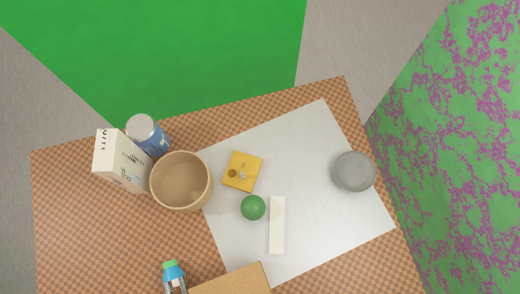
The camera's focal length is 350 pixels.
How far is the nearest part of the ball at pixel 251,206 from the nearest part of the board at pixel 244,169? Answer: 0.9 centimetres
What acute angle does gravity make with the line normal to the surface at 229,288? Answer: 0 deg
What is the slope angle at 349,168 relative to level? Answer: 0 deg
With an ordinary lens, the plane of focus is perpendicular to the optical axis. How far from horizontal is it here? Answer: 18 deg
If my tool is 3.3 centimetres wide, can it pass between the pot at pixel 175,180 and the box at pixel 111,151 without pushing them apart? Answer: Nope
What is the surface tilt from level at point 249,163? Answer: 0 deg
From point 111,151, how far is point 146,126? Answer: 12.7 centimetres
